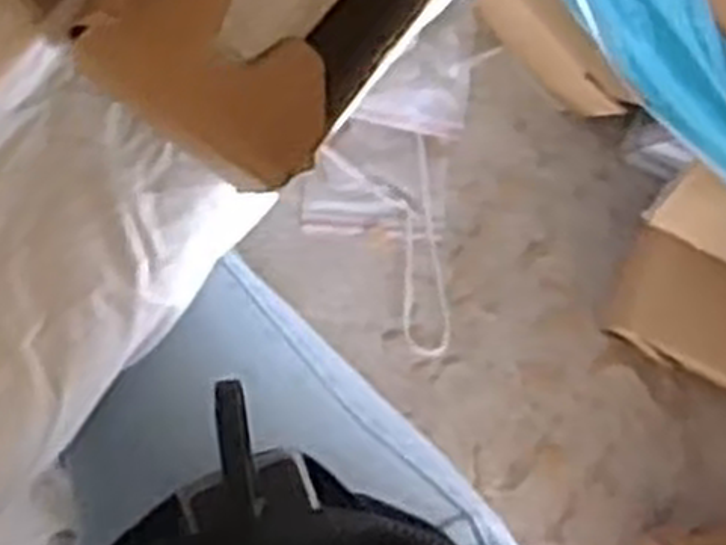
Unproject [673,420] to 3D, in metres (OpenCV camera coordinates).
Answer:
(0.297, 0.138, 1.204)

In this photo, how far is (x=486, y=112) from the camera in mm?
1168

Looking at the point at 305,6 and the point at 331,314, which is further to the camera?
the point at 331,314

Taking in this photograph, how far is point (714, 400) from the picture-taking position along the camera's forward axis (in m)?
1.179

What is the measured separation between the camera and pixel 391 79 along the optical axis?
113.8 centimetres

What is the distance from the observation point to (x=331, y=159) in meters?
1.133

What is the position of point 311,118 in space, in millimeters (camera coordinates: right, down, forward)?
(-17, -52, 399)

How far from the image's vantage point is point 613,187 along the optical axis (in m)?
1.187

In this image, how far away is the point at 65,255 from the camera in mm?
512

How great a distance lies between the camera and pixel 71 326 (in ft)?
1.681

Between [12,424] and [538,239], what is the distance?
2.483 feet

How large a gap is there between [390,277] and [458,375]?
0.113 m

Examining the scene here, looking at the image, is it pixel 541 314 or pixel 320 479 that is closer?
pixel 320 479

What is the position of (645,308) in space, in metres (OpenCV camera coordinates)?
(0.259, 0.030, 1.142)

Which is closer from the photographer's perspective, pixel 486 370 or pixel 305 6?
pixel 305 6

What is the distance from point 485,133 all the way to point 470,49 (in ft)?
0.276

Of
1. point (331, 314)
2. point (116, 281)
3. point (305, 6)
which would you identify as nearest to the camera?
point (305, 6)

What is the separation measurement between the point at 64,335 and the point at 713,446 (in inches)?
32.81

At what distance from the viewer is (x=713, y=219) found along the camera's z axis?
1.045 m

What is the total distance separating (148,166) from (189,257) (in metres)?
0.046

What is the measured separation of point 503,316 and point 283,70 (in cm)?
80.7

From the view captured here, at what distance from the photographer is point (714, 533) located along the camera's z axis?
1.150 metres

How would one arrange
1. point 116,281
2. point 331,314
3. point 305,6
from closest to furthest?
1. point 305,6
2. point 116,281
3. point 331,314
